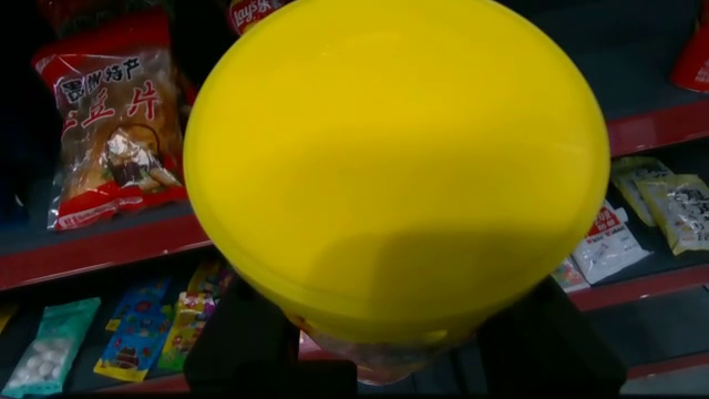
- From where this photo was taken, how far away is the surface at 632,254 (millimetres)?
= 706
- Tell me how far into the scene the surface at 23,348 sits, measured from the camera. I need it in millimetres.
= 986
- Is the surface at 171,233 further away from the camera than the surface at 618,186?
= no
- Measured from the camera, is the surface at 123,246 farther than the surface at 641,200?
= no
